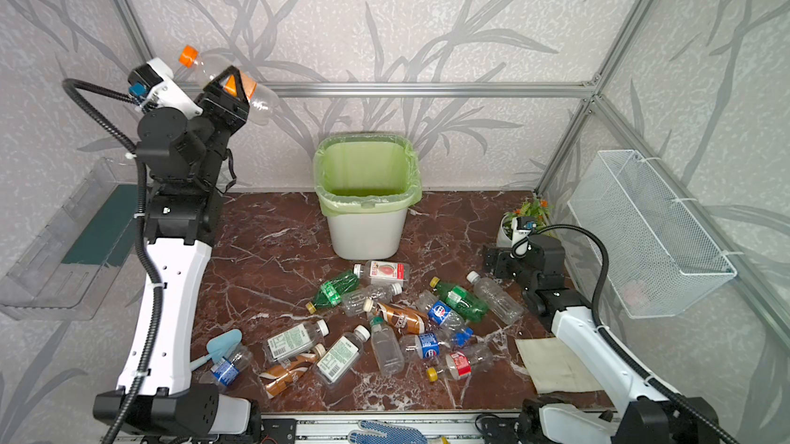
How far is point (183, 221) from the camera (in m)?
0.442
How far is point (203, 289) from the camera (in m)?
1.000
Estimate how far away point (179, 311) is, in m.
0.414
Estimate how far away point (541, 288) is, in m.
0.648
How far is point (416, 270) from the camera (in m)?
1.034
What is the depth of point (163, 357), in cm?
39.4
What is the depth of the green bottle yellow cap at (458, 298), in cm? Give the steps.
Physical size ~ 17.1 cm
Edges: (430, 281), (487, 316)
Apparent size = sqrt((487 - 430)**2 + (316 - 281)**2) = 67 px
Focal length ~ 350 px
Distance from the camera = focal length * physical size / apparent size = 350 * 17.1 / 67 = 89.3 cm
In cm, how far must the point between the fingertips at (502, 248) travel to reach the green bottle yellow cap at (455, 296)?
17.5
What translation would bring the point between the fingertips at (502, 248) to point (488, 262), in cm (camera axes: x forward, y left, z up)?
-7.4, 6.2, -2.6
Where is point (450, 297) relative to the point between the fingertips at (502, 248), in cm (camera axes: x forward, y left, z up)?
5.3, 11.8, -13.4
